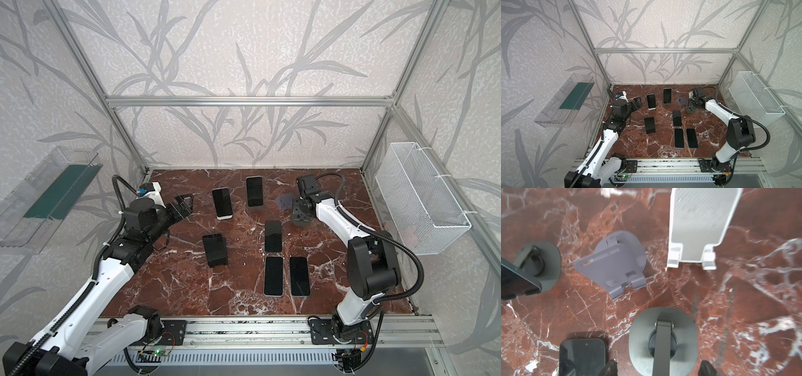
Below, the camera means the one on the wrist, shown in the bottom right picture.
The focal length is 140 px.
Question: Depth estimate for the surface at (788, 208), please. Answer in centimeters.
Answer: around 21.1 centimeters

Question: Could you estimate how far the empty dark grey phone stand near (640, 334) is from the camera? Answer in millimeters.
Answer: around 162 millimeters

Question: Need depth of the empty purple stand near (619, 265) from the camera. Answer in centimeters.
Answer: around 16.1 centimeters

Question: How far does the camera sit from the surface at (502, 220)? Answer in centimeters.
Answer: around 25.8 centimeters

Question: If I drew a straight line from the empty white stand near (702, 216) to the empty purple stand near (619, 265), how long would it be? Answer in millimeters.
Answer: around 106 millimeters

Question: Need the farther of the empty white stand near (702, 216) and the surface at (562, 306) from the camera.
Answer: the surface at (562, 306)

